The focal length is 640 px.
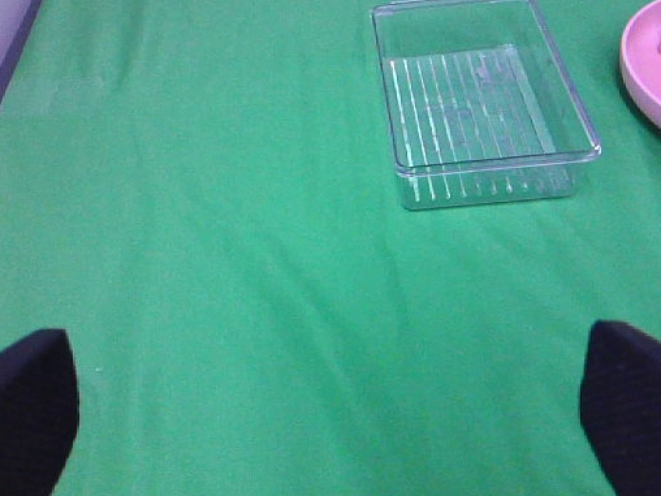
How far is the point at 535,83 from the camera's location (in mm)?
521

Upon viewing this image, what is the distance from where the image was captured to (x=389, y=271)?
42.5cm

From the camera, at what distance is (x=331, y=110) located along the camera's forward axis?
0.522m

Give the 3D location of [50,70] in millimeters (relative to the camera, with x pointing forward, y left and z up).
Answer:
(577, 255, 161)

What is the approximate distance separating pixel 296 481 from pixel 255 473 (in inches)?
0.88

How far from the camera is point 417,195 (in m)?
0.454

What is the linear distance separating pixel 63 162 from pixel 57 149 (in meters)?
0.017

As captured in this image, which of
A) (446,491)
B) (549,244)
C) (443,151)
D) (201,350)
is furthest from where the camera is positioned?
(443,151)

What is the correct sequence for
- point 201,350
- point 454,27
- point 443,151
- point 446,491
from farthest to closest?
point 454,27 > point 443,151 > point 201,350 > point 446,491

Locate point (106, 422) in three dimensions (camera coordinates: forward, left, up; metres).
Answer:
(0.379, 0.129, -0.099)

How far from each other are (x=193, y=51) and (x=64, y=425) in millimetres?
516

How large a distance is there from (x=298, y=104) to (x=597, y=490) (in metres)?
0.347

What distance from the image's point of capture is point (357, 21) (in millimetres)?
591

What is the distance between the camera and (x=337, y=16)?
59.9cm

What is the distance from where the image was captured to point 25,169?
50.4cm

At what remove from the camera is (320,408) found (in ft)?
1.228

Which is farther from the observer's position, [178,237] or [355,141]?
[355,141]

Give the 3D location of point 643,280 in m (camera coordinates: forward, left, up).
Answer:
(0.409, -0.196, -0.020)

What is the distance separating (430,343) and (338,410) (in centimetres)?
6.8

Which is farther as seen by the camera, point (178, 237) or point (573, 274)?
point (178, 237)

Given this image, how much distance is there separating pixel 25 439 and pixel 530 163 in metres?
0.374

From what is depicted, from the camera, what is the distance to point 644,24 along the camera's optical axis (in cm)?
52.6
